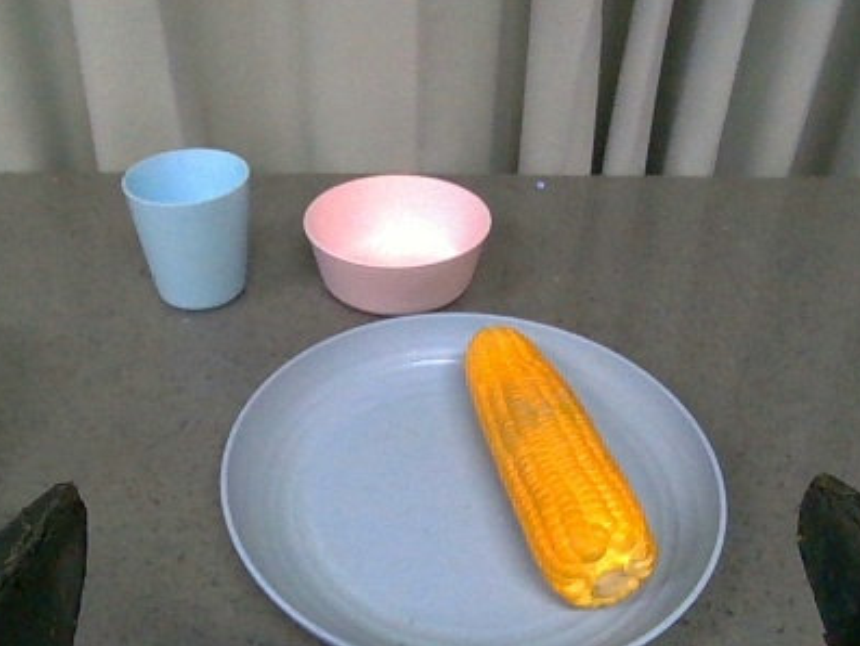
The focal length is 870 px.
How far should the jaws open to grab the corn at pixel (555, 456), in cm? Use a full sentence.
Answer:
The corn at pixel (555, 456) is approximately 4.7 cm in width.
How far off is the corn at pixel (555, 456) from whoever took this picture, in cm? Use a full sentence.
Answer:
The distance between the lens and the corn at pixel (555, 456) is 36.6 cm.
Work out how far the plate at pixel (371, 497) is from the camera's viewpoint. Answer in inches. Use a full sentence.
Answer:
Looking through the camera, the plate at pixel (371, 497) is about 16.1 in away.
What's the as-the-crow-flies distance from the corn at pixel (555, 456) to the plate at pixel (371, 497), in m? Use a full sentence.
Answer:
The distance separating the corn at pixel (555, 456) and the plate at pixel (371, 497) is roughly 0.092 m.
